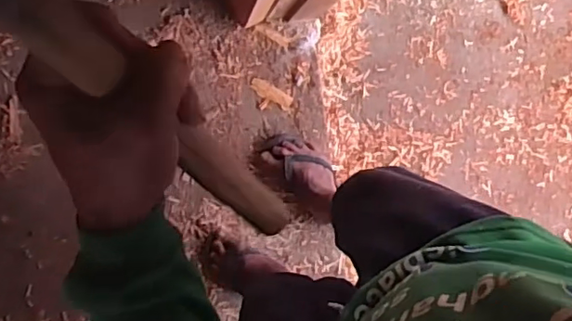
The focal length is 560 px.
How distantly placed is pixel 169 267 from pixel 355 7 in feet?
3.78

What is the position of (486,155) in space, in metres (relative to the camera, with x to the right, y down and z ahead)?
(0.511, -0.013, 1.448)

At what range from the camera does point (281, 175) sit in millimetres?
1236

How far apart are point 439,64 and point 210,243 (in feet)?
2.35

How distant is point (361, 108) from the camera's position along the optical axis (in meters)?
1.39

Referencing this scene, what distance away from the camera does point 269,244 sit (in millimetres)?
1297

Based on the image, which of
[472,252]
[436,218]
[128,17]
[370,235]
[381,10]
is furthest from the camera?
[381,10]

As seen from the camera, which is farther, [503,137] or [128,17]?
[503,137]

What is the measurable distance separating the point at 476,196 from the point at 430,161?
0.15 m

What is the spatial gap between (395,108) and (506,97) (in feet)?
0.97

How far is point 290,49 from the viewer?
4.170 ft

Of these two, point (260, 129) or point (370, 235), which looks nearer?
point (370, 235)

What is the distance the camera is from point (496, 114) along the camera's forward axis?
1446 millimetres

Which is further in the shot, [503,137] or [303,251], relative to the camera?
[503,137]

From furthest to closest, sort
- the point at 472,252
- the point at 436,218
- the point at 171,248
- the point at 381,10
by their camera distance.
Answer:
1. the point at 381,10
2. the point at 436,218
3. the point at 472,252
4. the point at 171,248

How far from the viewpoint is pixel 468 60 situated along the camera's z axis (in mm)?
1430

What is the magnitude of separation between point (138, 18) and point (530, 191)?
1.05 metres

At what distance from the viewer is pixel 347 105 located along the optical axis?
137.9 centimetres

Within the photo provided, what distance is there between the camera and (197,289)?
33.8cm

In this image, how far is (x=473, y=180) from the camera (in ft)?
4.74

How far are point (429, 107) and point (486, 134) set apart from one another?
16.8 cm

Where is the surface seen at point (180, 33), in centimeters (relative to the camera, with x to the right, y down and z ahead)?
(-23.1, -27.8, 123.7)

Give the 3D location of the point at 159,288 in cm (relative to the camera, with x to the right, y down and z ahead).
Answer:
(-7.1, 7.2, 31.7)
